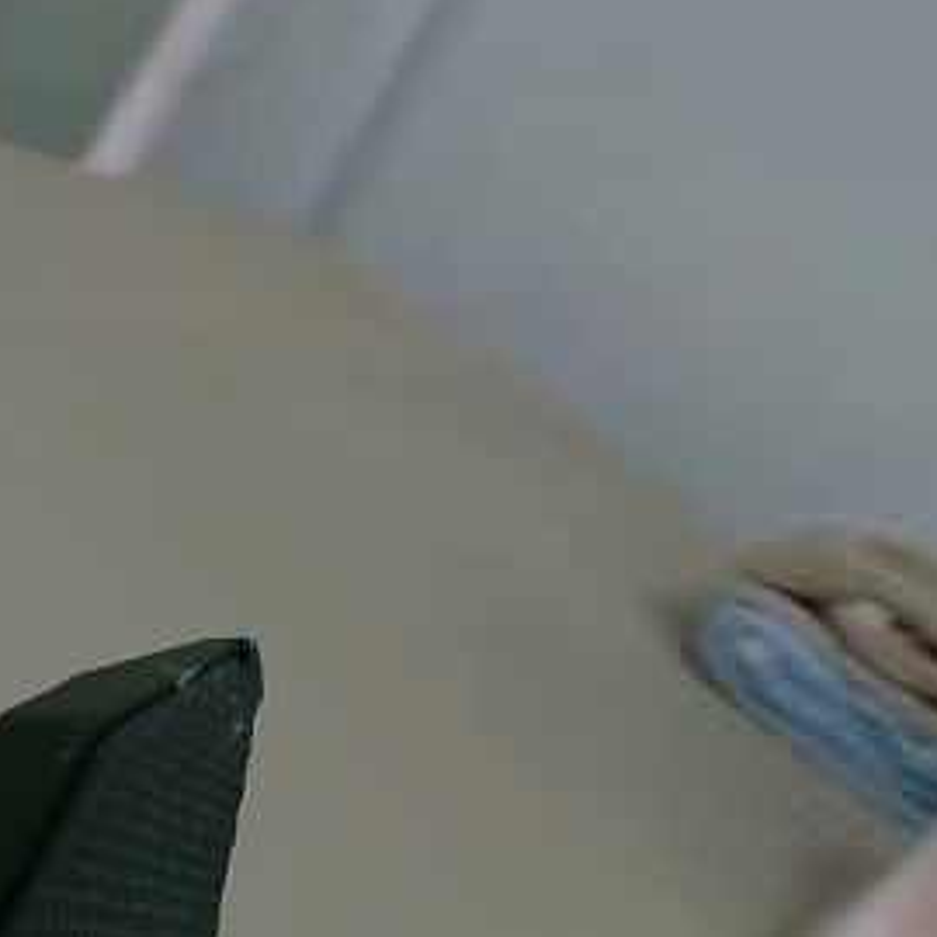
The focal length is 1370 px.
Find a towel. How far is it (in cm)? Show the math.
Pixel: (765, 657)
Endpoints: (802, 748), (858, 673)
Apparent span = sqrt((858 - 802)^2 + (748 - 673)^2) = 94 px
Actual span: about 3.7 cm
Distance from the camera = focal length * actual span / apparent span = 1370 * 3.7 / 94 = 53.9 cm
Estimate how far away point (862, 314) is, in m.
0.811
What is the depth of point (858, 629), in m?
0.543
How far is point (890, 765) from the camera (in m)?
0.539
